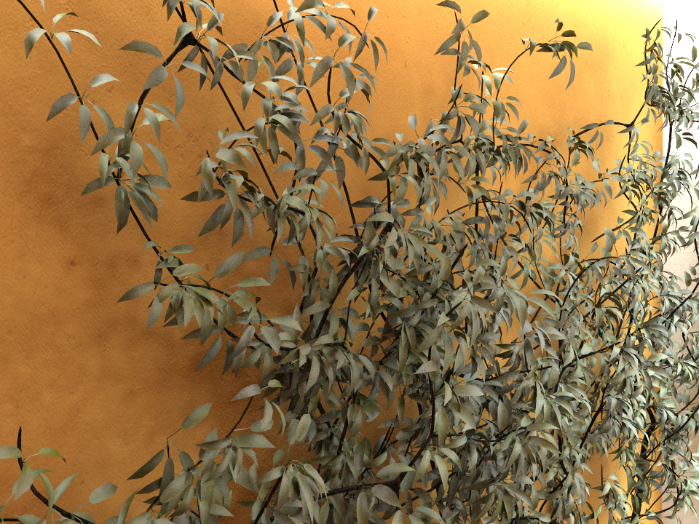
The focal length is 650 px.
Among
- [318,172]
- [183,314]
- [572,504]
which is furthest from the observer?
[572,504]

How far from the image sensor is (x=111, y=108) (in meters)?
1.44

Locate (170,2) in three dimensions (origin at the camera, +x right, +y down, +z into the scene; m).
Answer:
(-0.34, -0.49, 1.23)

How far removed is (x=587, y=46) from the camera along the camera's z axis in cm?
196

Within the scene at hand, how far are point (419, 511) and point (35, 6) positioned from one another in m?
1.36

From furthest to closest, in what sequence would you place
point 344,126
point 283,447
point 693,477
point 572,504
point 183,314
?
1. point 693,477
2. point 572,504
3. point 283,447
4. point 344,126
5. point 183,314

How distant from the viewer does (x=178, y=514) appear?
3.56 feet

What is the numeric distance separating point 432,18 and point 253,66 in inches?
32.8

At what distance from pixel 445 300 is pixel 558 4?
155 cm

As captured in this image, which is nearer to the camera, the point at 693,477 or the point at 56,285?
the point at 56,285

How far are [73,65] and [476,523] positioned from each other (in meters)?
1.38

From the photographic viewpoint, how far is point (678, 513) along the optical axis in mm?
3008

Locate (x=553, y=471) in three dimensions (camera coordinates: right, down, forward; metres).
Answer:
(0.65, 0.67, 2.06)

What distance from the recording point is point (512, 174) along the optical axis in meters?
2.34

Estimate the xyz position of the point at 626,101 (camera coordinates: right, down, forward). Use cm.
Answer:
(121, -70, 283)

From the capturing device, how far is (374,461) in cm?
155

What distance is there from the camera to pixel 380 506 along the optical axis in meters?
1.70

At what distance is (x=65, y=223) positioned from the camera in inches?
54.3

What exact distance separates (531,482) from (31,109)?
1.39 meters

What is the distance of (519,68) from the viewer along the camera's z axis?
2359mm

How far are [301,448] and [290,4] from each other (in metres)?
1.15

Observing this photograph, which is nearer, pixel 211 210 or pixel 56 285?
pixel 56 285

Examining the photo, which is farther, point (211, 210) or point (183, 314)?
point (211, 210)
